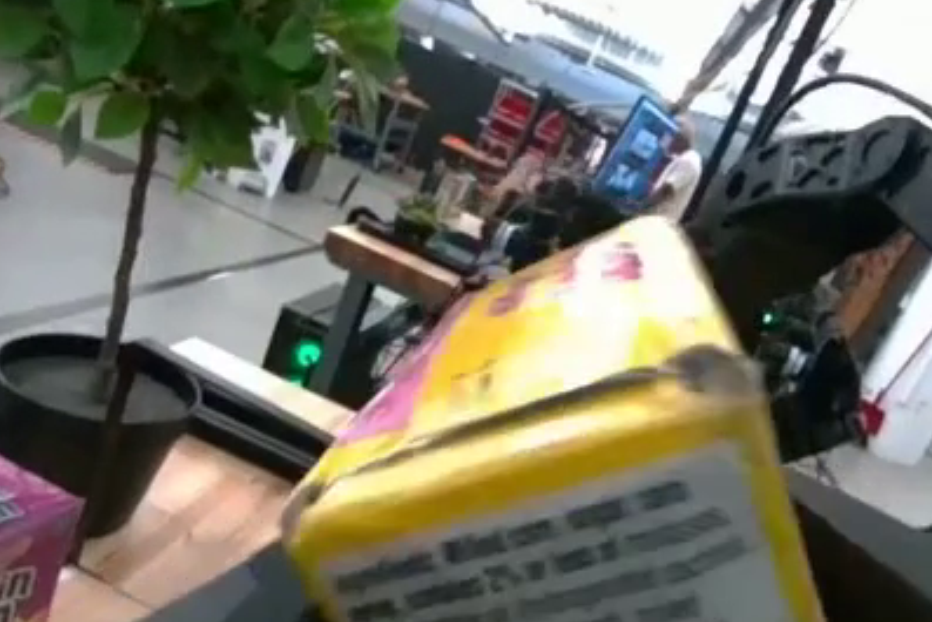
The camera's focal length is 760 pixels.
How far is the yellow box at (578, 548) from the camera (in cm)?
6.6
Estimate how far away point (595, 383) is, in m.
0.07
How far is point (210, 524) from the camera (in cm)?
55.8
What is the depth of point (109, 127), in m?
0.38
